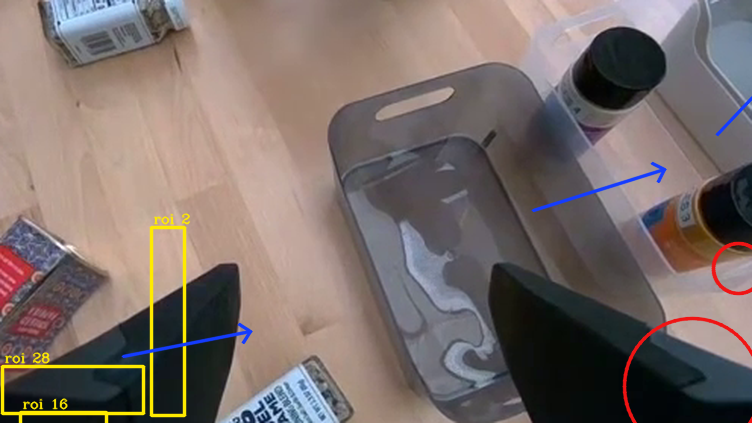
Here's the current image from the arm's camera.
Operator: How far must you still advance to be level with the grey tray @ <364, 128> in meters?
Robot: 0.236
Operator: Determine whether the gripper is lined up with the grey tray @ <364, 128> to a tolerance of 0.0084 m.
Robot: No
